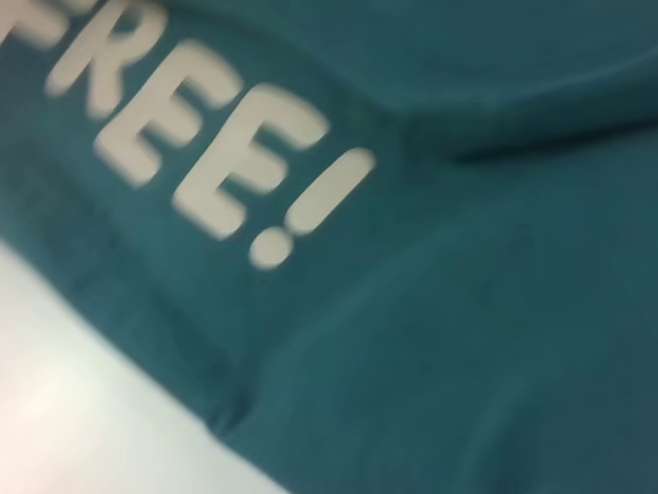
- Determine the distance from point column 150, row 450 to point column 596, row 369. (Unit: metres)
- Looks like 0.147 metres.
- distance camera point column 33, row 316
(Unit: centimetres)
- Approximately 30.6 centimetres.
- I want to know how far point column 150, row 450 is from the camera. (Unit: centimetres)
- Its depth is about 27.7 centimetres.
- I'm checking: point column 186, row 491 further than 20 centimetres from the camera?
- Yes.
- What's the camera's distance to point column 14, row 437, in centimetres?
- About 29.3 centimetres from the camera.
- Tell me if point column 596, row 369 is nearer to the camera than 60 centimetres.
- Yes.
